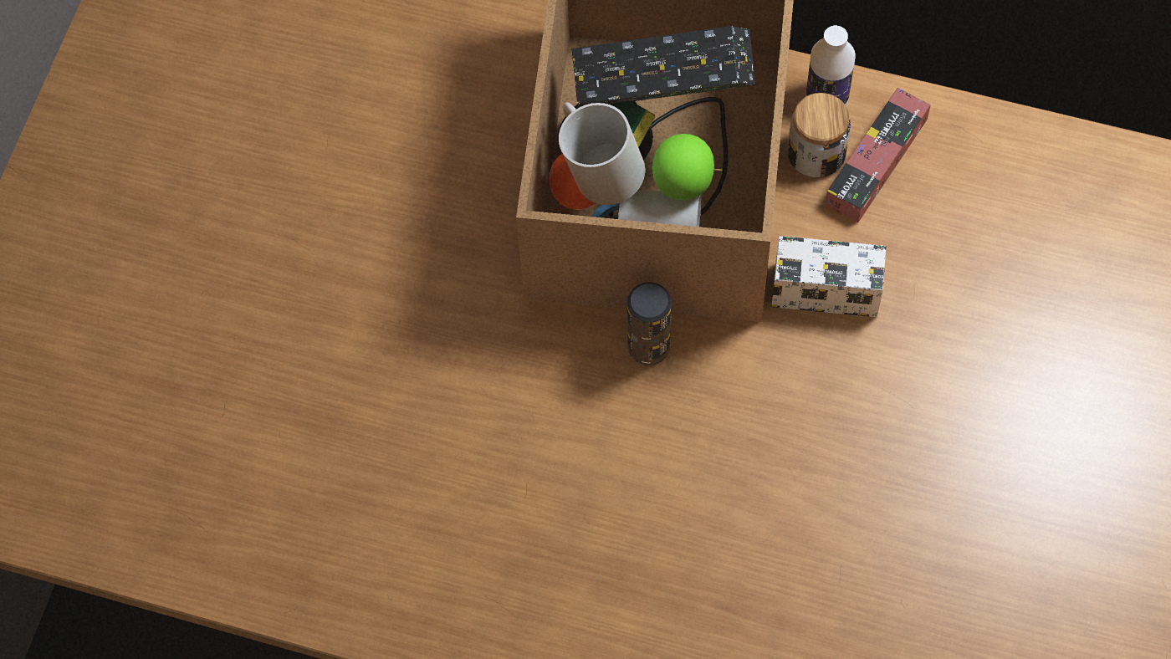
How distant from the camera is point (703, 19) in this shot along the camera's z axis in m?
3.040

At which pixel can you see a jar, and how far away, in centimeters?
(819,135), 293.6 centimeters

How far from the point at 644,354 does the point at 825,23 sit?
862 mm

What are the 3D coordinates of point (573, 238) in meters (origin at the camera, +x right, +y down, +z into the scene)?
(-0.014, -0.108, 2.789)

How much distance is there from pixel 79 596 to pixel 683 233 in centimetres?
137.6

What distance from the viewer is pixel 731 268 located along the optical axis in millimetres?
2810

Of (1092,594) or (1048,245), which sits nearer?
(1092,594)

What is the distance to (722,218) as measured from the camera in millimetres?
2995

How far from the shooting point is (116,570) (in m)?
2.813

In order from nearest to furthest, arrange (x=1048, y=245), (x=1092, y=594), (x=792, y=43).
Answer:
(x=1092, y=594)
(x=1048, y=245)
(x=792, y=43)

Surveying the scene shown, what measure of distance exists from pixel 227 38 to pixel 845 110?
83.2 centimetres

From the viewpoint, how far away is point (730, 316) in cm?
293.1

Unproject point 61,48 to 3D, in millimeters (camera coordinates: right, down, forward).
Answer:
(-700, -375, 3128)

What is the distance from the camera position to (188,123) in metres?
3.075

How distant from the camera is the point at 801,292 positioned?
2.895 metres

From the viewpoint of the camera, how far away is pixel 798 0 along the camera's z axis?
3493mm

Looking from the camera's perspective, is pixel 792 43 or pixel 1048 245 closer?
pixel 1048 245

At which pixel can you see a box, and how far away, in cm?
(877, 155), 298.9 cm

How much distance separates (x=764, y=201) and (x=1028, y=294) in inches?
13.96
